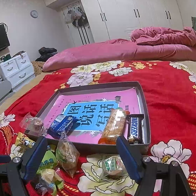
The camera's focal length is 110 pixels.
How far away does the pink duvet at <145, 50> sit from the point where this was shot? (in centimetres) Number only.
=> 60.7
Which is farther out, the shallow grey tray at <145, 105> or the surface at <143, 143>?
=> shallow grey tray at <145, 105>
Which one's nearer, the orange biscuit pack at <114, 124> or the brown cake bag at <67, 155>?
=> brown cake bag
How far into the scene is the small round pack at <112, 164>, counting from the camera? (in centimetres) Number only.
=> 14.9
